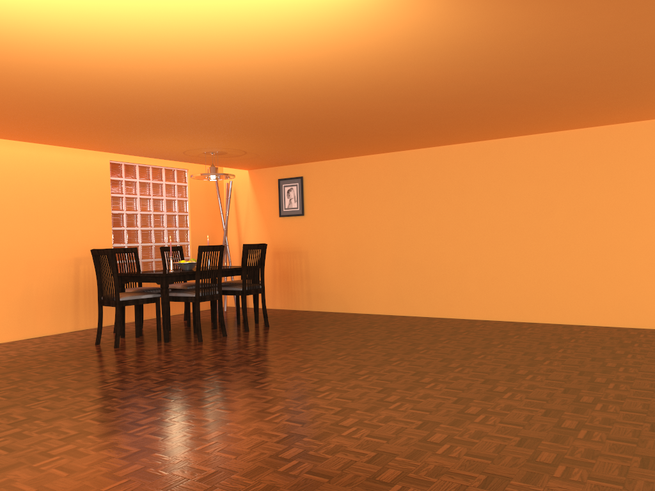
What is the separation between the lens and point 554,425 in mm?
2393

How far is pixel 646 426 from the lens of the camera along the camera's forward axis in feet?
7.71

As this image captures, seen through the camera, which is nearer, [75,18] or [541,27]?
[75,18]

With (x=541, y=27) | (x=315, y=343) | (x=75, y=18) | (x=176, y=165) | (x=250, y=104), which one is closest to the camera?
(x=75, y=18)

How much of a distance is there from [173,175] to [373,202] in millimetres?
2387

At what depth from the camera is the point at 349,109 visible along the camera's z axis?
3.92 metres

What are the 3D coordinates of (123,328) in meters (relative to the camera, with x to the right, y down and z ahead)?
(-1.81, 0.74, 5.05)

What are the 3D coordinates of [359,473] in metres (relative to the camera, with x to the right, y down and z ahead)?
(0.11, 0.79, 1.96)

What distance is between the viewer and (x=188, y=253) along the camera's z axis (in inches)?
268

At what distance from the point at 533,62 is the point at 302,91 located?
1.31 meters

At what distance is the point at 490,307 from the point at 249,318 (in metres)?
2.51

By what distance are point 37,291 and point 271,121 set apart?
2.82 meters

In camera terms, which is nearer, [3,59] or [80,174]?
[3,59]

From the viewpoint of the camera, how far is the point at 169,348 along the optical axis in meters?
4.47

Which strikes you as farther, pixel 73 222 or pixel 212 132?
pixel 73 222

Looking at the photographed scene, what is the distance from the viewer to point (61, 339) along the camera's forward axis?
5.08 meters

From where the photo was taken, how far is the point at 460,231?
219 inches

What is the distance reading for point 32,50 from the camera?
8.46 feet

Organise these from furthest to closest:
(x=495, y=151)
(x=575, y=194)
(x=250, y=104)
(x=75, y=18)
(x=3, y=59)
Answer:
(x=495, y=151) > (x=575, y=194) > (x=250, y=104) > (x=3, y=59) > (x=75, y=18)

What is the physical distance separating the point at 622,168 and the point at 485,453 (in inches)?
140

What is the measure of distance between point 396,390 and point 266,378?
0.81 metres

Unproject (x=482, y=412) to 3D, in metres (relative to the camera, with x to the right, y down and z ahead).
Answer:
(0.71, 0.77, 2.61)

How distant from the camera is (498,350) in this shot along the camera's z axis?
158 inches
